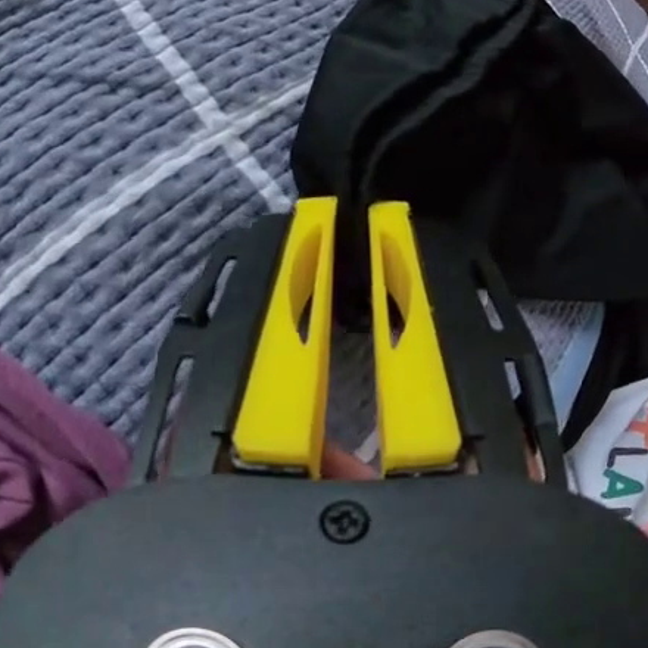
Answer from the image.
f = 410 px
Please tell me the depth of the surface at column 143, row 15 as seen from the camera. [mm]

~142 millimeters.

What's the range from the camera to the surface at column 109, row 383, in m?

~0.152 meters.

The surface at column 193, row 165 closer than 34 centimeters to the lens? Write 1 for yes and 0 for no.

1

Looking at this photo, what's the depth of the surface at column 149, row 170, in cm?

~15.3 centimeters.

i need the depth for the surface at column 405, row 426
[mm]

~73 millimeters.

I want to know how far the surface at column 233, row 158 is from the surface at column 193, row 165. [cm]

~1.8 centimeters.

